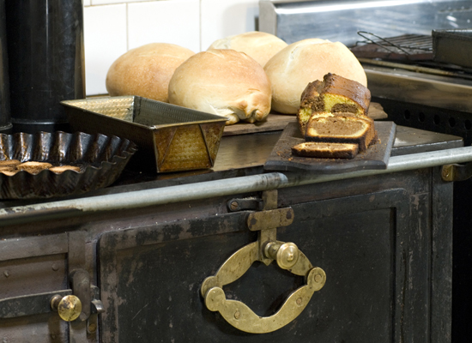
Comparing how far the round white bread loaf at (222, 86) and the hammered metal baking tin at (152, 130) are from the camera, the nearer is the hammered metal baking tin.
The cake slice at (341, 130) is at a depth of 158 cm.
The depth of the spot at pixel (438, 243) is 175 cm.
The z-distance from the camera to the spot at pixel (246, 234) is 159 cm.
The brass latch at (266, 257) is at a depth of 160 cm.
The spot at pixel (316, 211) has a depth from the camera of 163 cm.
